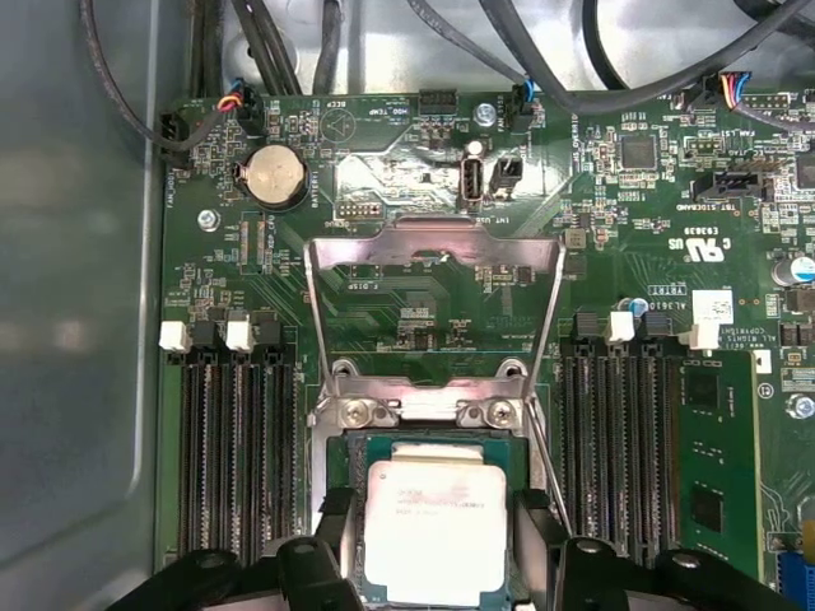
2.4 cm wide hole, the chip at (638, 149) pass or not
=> Yes.
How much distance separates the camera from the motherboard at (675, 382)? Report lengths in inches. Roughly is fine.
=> Approx. 6 in.
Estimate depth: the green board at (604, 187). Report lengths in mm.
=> Approx. 169 mm.
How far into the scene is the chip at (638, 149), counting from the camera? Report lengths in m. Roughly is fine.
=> Approx. 0.17 m.
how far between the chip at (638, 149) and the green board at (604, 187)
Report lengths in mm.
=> Approx. 18 mm.
